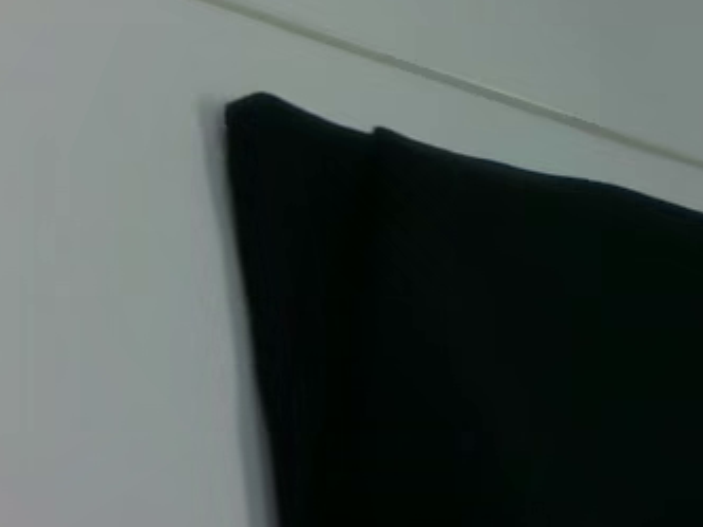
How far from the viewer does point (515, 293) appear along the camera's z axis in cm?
31.5

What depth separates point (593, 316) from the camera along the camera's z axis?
1.071 ft

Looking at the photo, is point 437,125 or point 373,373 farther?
point 437,125

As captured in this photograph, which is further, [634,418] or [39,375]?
[634,418]

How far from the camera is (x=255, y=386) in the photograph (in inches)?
10.30

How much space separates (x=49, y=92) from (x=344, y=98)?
82mm

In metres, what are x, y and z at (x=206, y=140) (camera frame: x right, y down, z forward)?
(-0.033, -0.028, 0.297)

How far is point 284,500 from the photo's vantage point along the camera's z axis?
0.813ft

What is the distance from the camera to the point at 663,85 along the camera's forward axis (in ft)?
1.38

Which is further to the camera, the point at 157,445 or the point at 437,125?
the point at 437,125

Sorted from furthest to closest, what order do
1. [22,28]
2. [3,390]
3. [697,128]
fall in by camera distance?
[697,128] > [22,28] > [3,390]

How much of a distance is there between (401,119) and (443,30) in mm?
47

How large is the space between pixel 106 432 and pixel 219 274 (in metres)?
0.05

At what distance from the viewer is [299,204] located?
29.4cm

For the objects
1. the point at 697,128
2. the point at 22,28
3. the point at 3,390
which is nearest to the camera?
the point at 3,390

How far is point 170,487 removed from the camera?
0.24m

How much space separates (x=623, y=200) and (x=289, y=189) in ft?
0.37

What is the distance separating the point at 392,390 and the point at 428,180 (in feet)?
0.22

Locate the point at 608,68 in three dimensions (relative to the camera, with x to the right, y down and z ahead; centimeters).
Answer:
(8.0, -6.1, 40.9)

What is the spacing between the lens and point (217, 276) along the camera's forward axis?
10.77 inches

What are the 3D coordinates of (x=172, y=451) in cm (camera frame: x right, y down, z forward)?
(-3.4, 3.6, 24.2)

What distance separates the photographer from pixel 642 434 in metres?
0.31

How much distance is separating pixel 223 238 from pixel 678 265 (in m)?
0.14
